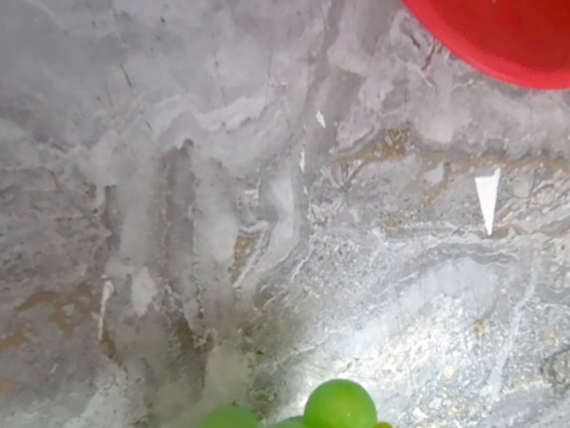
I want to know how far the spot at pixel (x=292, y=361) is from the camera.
Roughly 147 millimeters.

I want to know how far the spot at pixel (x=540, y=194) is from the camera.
Roughly 162 millimeters.

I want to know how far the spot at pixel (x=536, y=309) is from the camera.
Roughly 166 millimeters.

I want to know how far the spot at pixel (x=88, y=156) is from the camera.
Roughly 132 millimeters.

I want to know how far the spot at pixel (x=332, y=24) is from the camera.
Roughly 143 millimeters.

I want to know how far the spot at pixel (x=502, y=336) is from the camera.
Roughly 164 millimeters.

